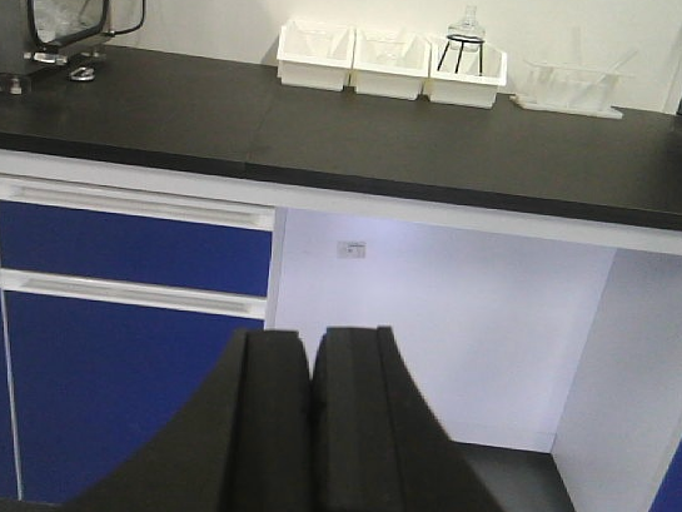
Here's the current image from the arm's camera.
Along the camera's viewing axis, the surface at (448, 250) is 1.283 m out.
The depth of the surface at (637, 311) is 1.171 m.
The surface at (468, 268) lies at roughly 1.299 m from the camera.
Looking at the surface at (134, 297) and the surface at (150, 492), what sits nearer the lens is the surface at (150, 492).
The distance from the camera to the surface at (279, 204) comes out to 0.840 m.
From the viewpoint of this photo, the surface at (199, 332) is 0.943 m away.
